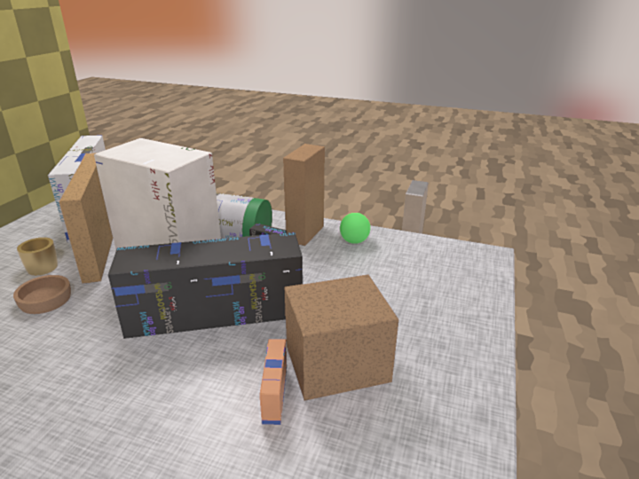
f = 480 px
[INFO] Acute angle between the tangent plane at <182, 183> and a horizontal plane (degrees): 90 degrees
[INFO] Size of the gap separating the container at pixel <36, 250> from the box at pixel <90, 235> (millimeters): 32mm
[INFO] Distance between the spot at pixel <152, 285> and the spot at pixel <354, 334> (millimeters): 193mm
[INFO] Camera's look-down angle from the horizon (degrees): 29 degrees
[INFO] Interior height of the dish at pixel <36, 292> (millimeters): 11mm
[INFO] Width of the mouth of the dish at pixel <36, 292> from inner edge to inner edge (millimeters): 45mm
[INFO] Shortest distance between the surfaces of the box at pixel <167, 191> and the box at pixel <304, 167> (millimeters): 94mm
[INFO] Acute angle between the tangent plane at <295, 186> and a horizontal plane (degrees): 90 degrees
